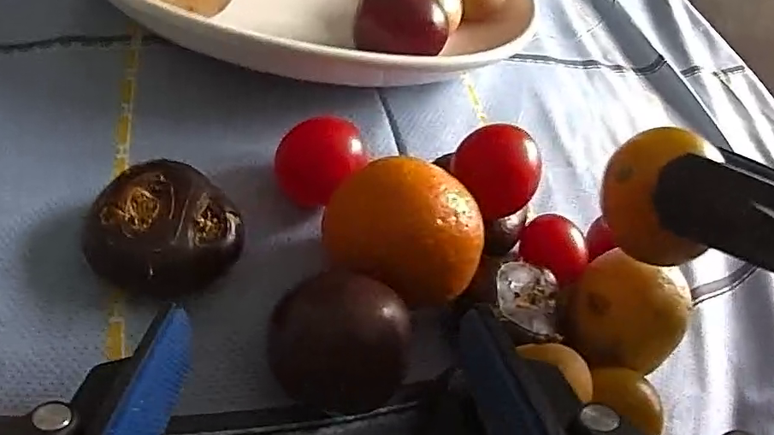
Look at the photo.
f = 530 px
Which way does the dark wrinkled fruit seen at column 162, row 232 slide in the picture if it's pulled toward the dark purple fruit seen at column 339, row 336, left or right? Format: JSON
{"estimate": "right"}

A graduated filter darkens the photo progressively toward its top edge. Which of the dark wrinkled fruit seen at column 162, row 232 or the dark purple fruit seen at column 339, row 336 gets darkened more? Format: JSON
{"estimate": "the dark wrinkled fruit"}

On the horizontal interval spanning the centers of the dark purple fruit seen at column 339, row 336 and the dark wrinkled fruit seen at column 162, row 232, which end, right or left, is the dark wrinkled fruit seen at column 162, row 232 at? Format: JSON
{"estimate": "left"}

If detections are sorted by top-left-origin y in descending order, which comes first, the dark purple fruit seen at column 339, row 336 or the dark wrinkled fruit seen at column 162, row 232? Format: JSON
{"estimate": "the dark purple fruit"}

